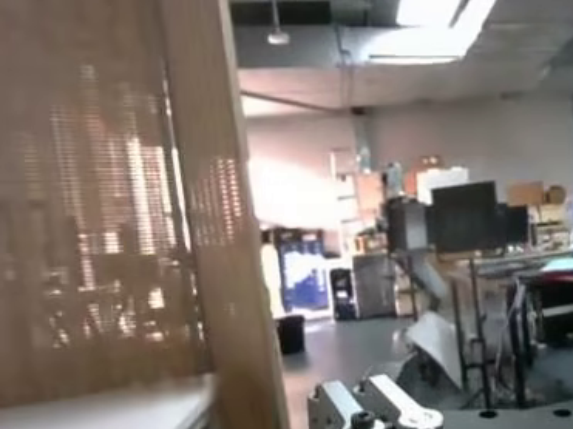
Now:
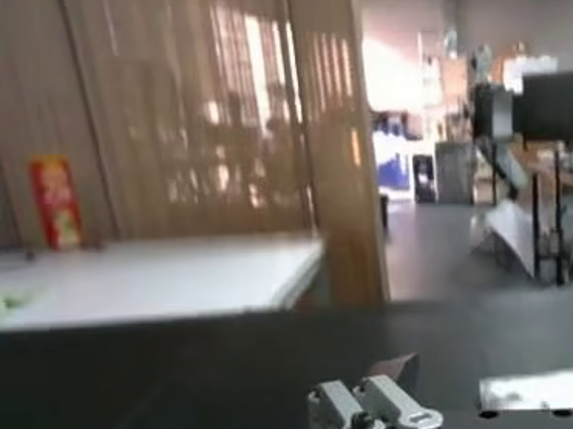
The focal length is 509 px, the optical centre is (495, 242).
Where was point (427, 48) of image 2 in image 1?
[340, 166]
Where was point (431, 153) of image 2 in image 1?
[349, 267]
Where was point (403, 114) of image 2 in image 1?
[319, 231]
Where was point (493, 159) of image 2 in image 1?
[410, 271]
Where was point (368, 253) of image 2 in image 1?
[266, 395]
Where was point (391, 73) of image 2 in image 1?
[305, 192]
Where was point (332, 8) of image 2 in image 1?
[221, 139]
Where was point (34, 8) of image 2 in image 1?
out of view
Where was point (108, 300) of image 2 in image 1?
out of view
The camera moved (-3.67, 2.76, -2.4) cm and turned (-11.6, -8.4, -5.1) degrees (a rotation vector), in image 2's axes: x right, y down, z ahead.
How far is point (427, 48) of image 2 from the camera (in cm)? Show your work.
In image 1: (340, 166)
Lens distortion: small
With the camera's turn undone = (340, 166) rotated by (11.6, 8.4, 5.1) degrees = (425, 49)
Shift in x = 425 − 427 = -2 px, too small to triangulate
Depth ≈ 686.6 cm
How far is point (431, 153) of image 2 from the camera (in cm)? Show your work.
In image 1: (349, 267)
Lens distortion: small
With the camera's turn undone = (349, 267) rotated by (11.6, 8.4, 5.1) degrees = (429, 154)
Shift in x = 429 − 431 = -2 px, too small to triangulate
Depth ≈ 671.4 cm
